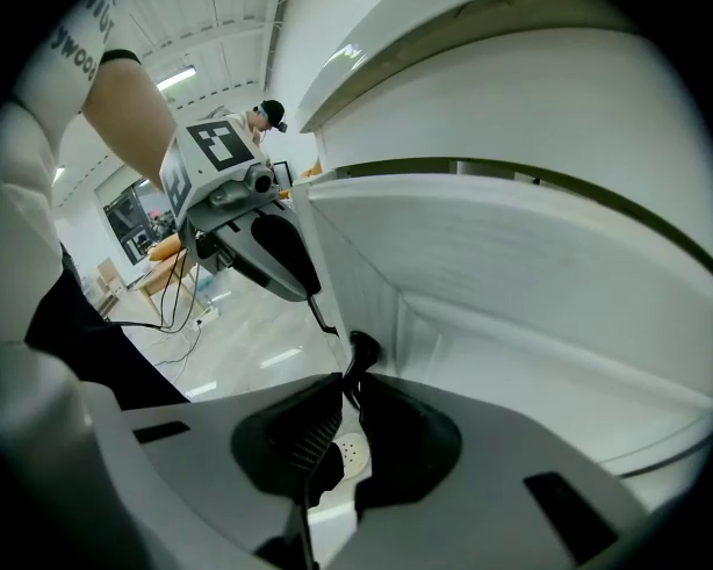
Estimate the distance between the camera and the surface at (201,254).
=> 145 millimeters
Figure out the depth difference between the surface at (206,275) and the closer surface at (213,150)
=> 1527 millimeters
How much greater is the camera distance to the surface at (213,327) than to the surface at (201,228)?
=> 870 millimeters
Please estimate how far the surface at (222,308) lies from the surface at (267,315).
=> 484 millimeters
